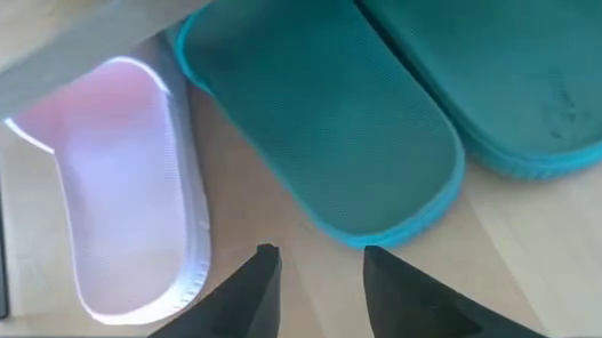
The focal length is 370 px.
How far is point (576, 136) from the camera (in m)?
0.16
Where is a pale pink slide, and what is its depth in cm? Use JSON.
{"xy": [111, 125], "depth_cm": 23.6}
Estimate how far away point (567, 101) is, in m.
0.16
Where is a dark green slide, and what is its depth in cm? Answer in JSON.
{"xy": [346, 127], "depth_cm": 18.9}
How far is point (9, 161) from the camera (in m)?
0.30
